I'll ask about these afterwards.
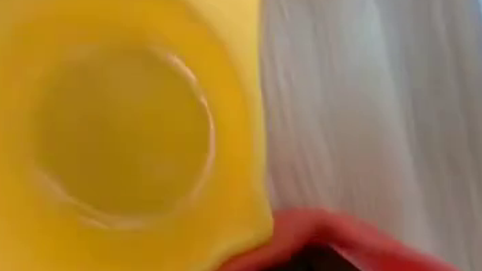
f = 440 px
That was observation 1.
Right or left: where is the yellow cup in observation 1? Left.
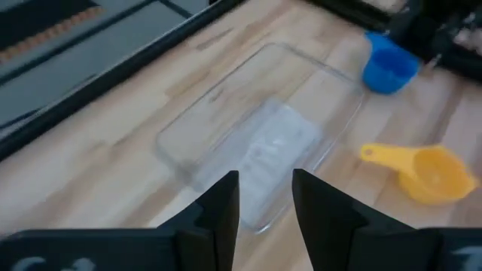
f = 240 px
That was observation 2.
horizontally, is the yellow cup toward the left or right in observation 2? Right.
